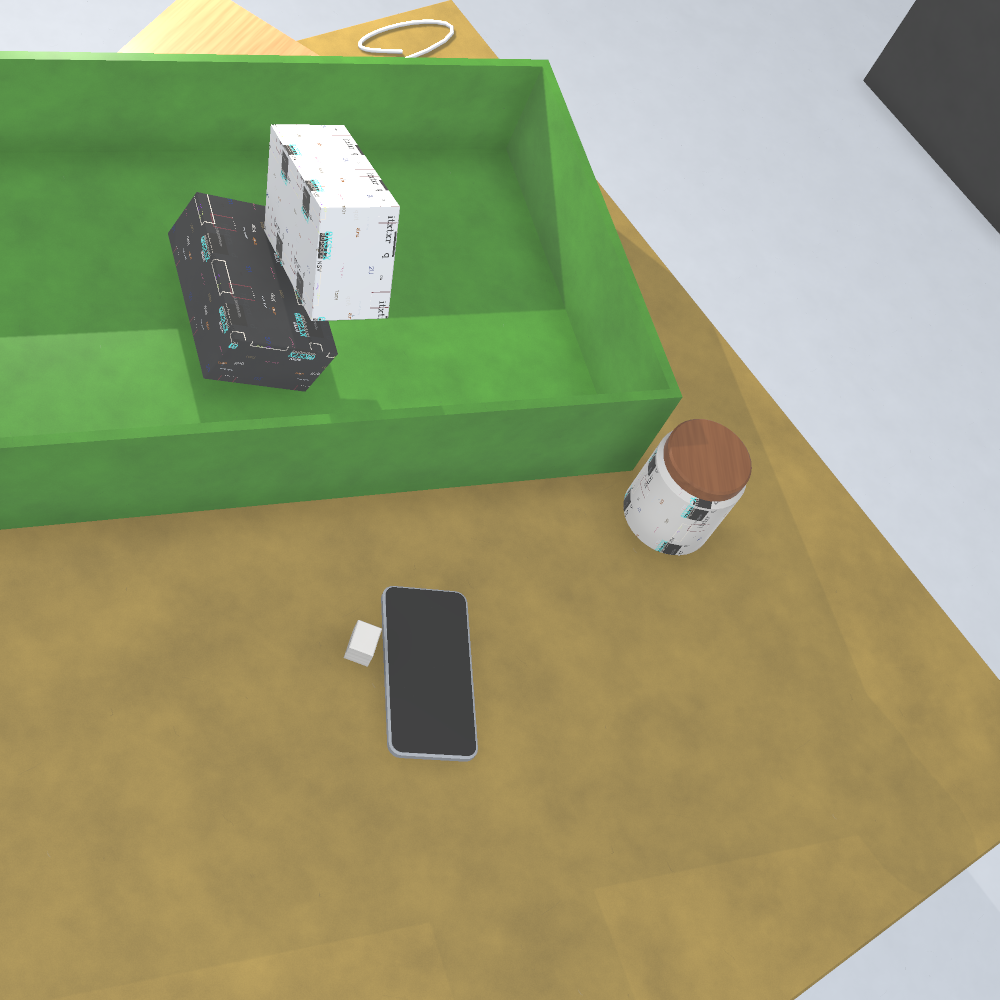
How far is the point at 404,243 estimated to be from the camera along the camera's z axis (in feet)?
5.363

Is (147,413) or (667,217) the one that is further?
(667,217)

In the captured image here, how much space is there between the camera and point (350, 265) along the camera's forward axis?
1349 mm

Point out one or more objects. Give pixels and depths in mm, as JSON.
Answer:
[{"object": "box", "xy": [244, 299], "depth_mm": 1438}, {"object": "phone", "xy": [428, 674], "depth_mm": 1388}]

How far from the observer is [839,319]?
9.533 ft

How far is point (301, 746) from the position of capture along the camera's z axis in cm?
133.0

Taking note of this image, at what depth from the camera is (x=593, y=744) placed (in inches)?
55.53

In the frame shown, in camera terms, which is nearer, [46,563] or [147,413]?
[46,563]

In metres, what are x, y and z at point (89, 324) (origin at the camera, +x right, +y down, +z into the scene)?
(-0.356, -0.152, 1.474)

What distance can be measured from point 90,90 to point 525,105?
43.1cm

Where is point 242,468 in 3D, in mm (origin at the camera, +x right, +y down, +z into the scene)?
(-208, -25, 1373)

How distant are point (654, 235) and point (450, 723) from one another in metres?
1.658

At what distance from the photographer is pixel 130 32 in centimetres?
275.4

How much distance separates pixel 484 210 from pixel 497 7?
58.90 inches

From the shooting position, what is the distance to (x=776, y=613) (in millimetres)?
1540

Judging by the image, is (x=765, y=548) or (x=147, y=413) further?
(x=765, y=548)

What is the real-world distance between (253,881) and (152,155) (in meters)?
0.707

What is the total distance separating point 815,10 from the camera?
3345mm
